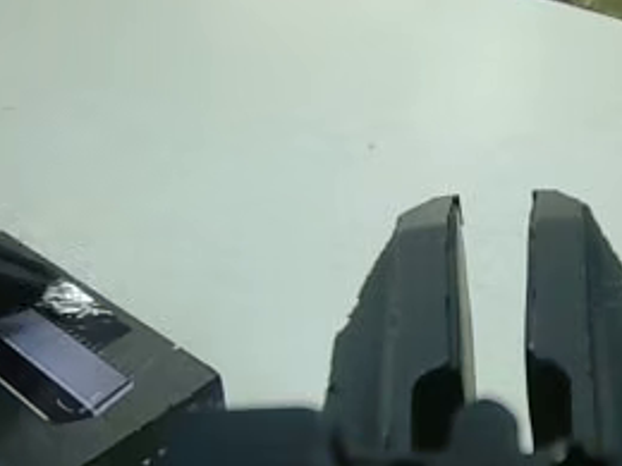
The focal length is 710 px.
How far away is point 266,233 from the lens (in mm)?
327

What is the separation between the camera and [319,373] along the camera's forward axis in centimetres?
25.1

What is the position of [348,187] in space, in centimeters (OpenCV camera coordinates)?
(1.8, -2.3, 36.0)

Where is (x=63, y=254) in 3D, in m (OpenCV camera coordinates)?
(-0.094, 0.009, 0.315)

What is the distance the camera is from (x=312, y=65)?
51.0 cm

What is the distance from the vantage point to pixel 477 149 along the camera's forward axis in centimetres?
39.7

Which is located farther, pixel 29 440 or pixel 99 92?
pixel 99 92

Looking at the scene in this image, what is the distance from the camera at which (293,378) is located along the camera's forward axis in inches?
9.81

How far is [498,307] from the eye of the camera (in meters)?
0.274

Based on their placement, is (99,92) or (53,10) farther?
(53,10)

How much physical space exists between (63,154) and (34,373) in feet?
0.605

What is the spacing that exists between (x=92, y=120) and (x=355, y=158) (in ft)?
0.466

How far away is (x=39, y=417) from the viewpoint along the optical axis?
0.704ft

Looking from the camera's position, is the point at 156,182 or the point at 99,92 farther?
the point at 99,92

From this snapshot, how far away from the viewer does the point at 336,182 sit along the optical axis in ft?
1.198

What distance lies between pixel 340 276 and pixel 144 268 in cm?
7.6

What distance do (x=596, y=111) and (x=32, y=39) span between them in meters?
0.378
